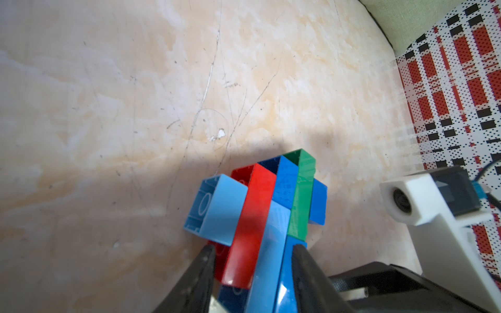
**Question:** What is the separation between the fingertips and the blue strip at (270, 257)?
**Answer:** 0.6 inches

**Question:** In the tool frame, what is the left/right and up/down move toward the red block at (260, 195)?
**Answer:** 0.2 inches right and 0.7 inches up

**Question:** Tell me how far into the scene the red block at (260, 195) sits, measured from the camera.
**Answer:** 4.2 inches

